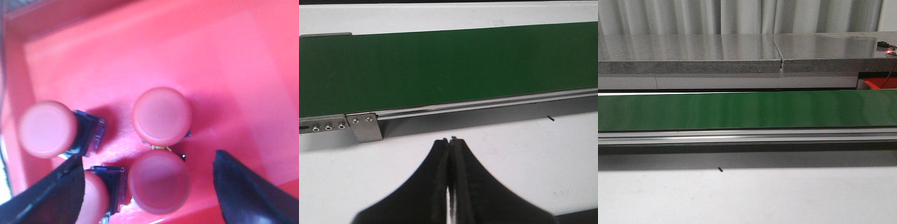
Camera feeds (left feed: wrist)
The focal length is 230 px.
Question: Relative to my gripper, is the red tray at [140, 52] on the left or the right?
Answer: left

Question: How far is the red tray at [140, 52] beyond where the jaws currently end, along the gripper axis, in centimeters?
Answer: roughly 14.1 centimeters

